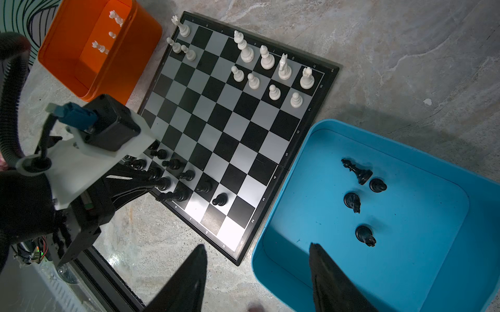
**Question:** The gripper needs to line up with the blue tray at [431, 265]; what side-to-side move does that take?
**Answer:** Right: 194 millimeters

**Question:** Is the board at [233, 134] on the left or right of the gripper as seen in the photo?
**Answer:** Left

**Question:** Check the distance from my fingertips to the pawn at [254, 82].
**Answer:** Roughly 209 millimeters

**Question:** As viewed from the wrist camera, by how much is the blue tray at [431, 265] above or below the gripper's line?
**Answer:** Down: 104 millimeters

**Question:** Robot, how far forward along the tool axis is the blue tray at [431, 265] from your fingertips?
**Answer:** Roughly 57 millimeters

